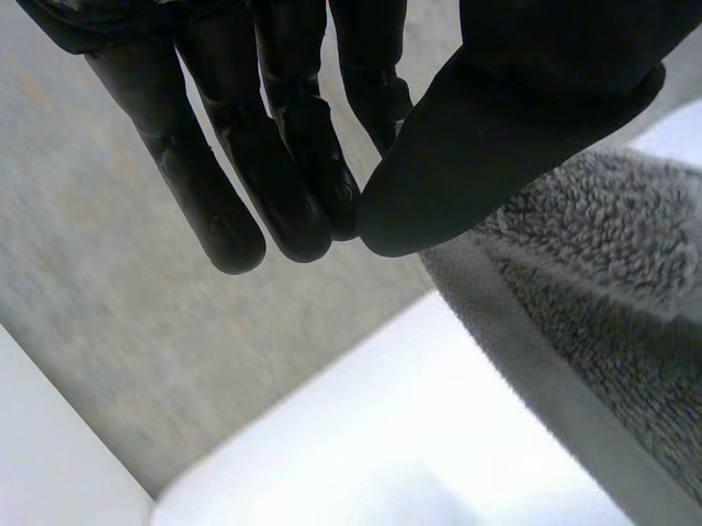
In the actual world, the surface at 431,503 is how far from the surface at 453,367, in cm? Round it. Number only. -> 21
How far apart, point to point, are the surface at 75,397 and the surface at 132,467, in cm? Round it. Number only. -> 14
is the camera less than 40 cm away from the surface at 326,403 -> nope
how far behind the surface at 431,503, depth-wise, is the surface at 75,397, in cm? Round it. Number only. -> 25
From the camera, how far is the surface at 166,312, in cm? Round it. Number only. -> 66
